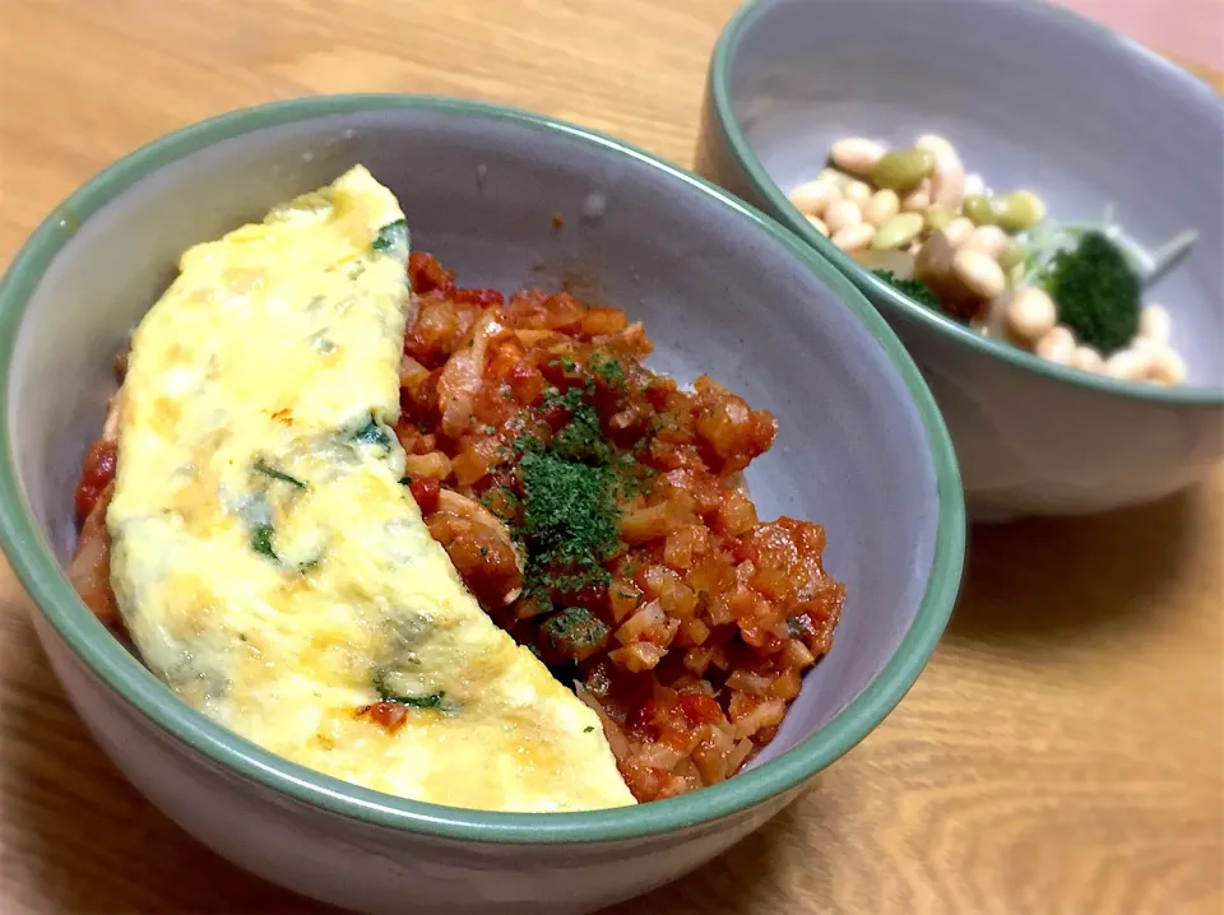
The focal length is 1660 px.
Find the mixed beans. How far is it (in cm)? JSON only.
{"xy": [965, 252], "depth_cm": 35.4}
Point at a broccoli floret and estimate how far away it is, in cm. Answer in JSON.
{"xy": [1095, 292], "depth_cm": 38.0}
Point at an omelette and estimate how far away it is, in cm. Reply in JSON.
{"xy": [320, 528], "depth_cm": 25.2}
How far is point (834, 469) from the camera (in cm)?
30.0
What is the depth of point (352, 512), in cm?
25.3
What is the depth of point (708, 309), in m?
0.32
